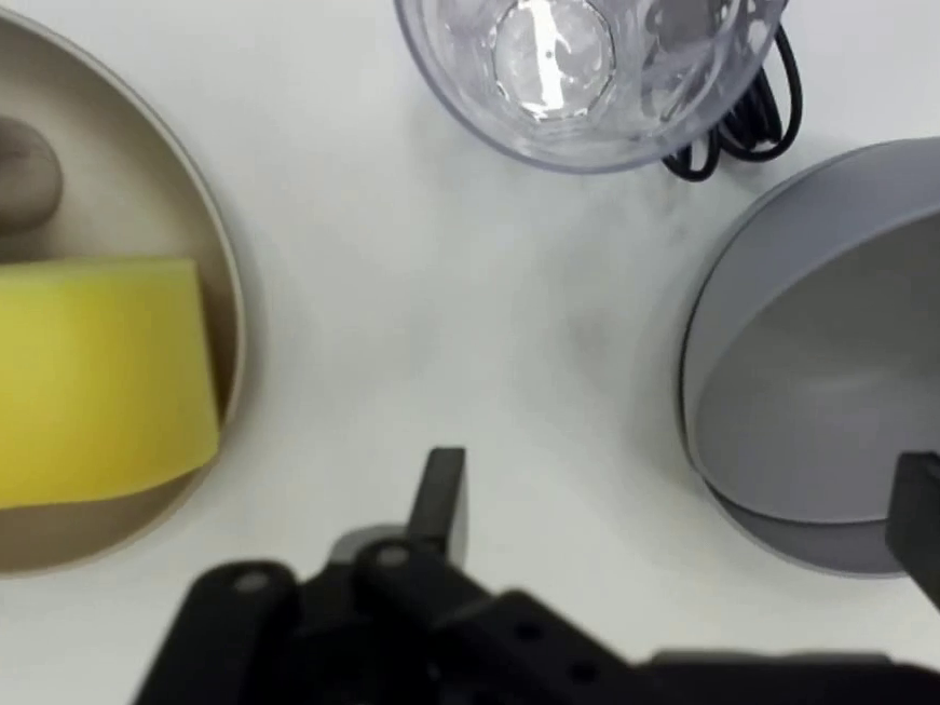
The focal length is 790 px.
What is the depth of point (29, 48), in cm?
29.4
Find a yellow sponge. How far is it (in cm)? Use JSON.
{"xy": [29, 387], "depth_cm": 22.6}
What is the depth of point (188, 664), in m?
0.09
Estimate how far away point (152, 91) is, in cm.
33.1
